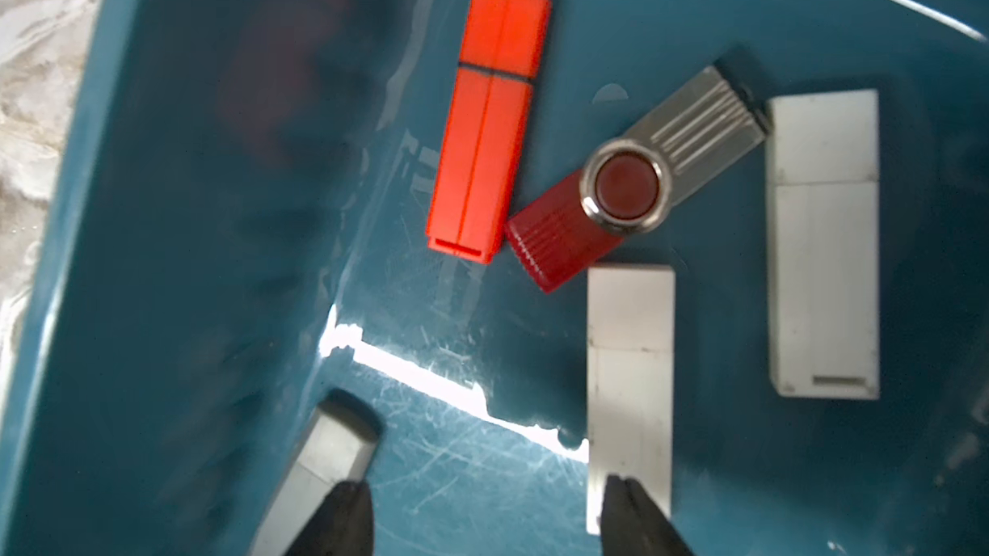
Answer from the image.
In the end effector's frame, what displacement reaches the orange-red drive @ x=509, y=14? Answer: right by 0.3 cm, up by 6.9 cm, forward by 5.5 cm
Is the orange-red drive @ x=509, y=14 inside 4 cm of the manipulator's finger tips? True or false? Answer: false
